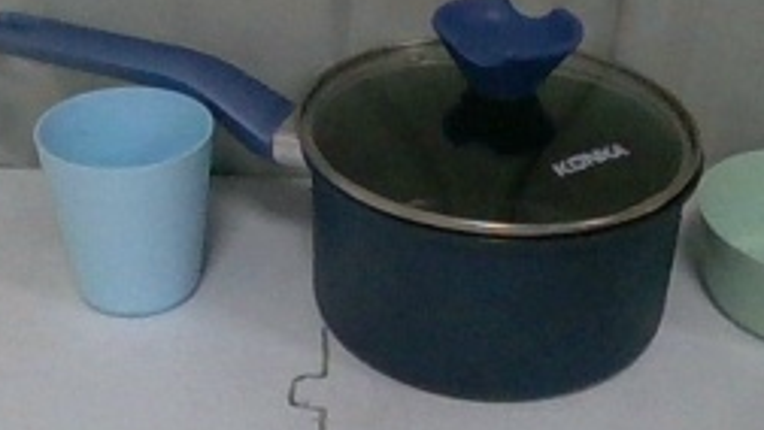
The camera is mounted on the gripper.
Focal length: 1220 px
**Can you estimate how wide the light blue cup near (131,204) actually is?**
~6.5 centimetres

